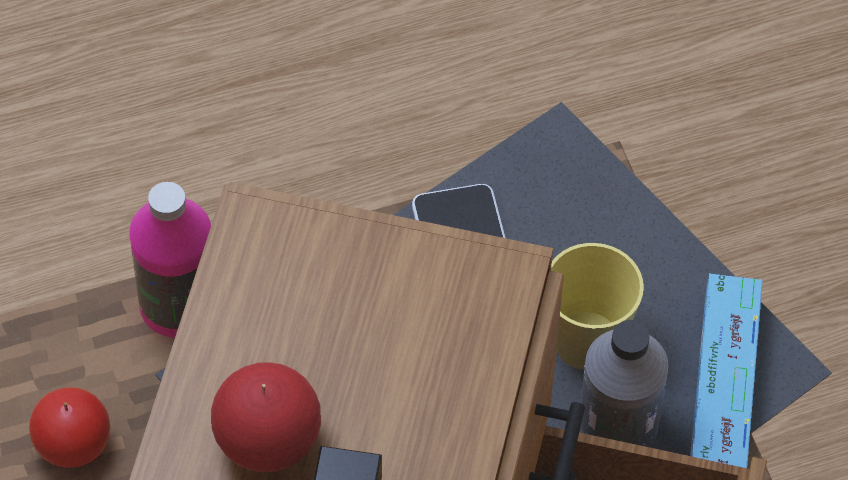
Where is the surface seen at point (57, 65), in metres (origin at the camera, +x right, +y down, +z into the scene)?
(-0.449, -0.214, 3.623)

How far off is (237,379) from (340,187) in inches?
58.52

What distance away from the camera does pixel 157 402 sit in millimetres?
2121

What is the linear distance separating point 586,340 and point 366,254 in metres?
0.337

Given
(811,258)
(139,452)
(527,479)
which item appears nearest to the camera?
(139,452)

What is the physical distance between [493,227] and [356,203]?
0.945m

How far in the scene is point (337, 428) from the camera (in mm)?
2112

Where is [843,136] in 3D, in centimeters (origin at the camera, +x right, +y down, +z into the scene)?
(50.8, -12.5, 358.3)

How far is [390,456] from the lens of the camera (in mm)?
2101

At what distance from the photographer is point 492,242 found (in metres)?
2.195

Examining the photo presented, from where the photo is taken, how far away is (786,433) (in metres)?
3.367

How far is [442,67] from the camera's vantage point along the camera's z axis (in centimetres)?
362.9

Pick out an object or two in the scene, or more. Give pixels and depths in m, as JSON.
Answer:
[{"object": "bottle", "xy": [624, 385], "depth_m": 2.386}, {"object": "cup", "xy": [594, 296], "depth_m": 2.533}]

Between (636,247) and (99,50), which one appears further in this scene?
(99,50)

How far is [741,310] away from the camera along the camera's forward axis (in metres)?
2.518

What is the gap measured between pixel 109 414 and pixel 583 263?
0.421m

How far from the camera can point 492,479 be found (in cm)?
209.2

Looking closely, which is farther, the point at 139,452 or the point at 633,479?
the point at 633,479
